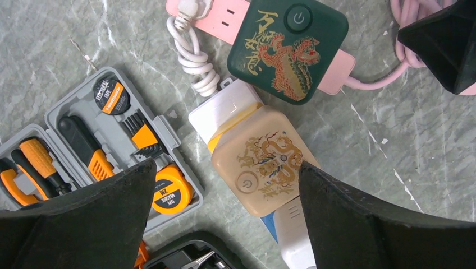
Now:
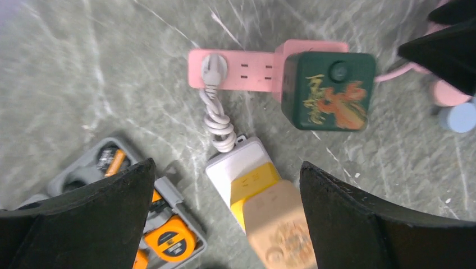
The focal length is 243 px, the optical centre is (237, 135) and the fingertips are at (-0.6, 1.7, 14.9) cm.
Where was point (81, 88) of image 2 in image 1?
[85, 13]
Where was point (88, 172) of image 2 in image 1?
[86, 106]
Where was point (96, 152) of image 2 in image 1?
[94, 82]
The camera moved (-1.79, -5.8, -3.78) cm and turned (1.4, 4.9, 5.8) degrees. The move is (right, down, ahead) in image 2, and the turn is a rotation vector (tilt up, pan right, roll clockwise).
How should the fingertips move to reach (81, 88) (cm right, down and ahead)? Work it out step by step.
Match in image 1: (85, 13)
Lens distortion: small
Without the rotation = (85, 13) rotated by (-1.4, -4.9, -5.8) degrees = (44, 31)
Disparity in y = 31 - 88 = -57 px
Pixels from centre = 31 - 135 = -104 px
Depth = (focal length * move down - pixels from centre * move ahead) / disparity = (243 * (-5.8) - (-104) * (-3.78)) / (-57) = (-1409.4 - 393.12) / (-57) = -1802.52 / (-57) = 31.6 cm
Right of the camera: about -20.5 cm
Down from the camera: about -6.2 cm
From the fingertips = (right, down, depth) - fingertips = (-20.5, -6.2, 31.6) - (-0.6, 1.7, 14.9) = (-19.9, -7.9, 16.7) cm
Between the fingers? no
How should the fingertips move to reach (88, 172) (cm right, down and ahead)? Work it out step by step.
Match in image 1: (86, 106)
Lens distortion: small
Without the rotation = (86, 106) rotated by (-1.4, -4.9, -5.8) degrees = (54, 128)
Disparity in y = 128 - 172 = -44 px
Pixels from centre = 128 - 135 = -7 px
Depth = (focal length * move down - pixels from centre * move ahead) / disparity = (243 * (-5.8) - (-7) * (-3.78)) / (-44) = (-1409.4 - 26.46) / (-44) = -1435.86 / (-44) = 32.6 cm
Right of the camera: about -20.2 cm
Down from the camera: about 5.0 cm
From the fingertips = (right, down, depth) - fingertips = (-20.2, 5.0, 32.6) - (-0.6, 1.7, 14.9) = (-19.6, 3.3, 17.7) cm
Between the fingers? no
